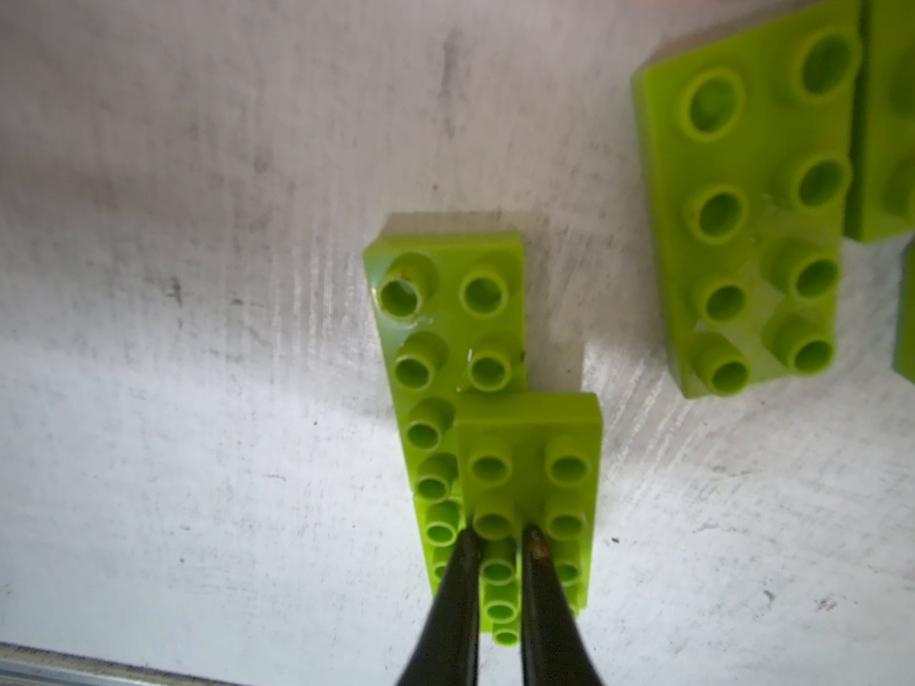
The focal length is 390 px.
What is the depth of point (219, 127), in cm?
7.6
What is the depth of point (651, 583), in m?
0.14
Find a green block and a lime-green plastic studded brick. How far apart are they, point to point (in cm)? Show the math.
Green block: pixel (743, 108), depth ≈ 6.3 cm
Lime-green plastic studded brick: pixel (529, 437), depth ≈ 8.2 cm
Gap across the image ≈ 6.5 cm
Depth gap = 8.2 - 6.3 = 1.9 cm
Straight-line distance = sqrt(gap across the image^2 + depth gap^2) = sqrt(6.5^2 + 1.9^2) = 6.8 cm
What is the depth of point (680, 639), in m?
0.15
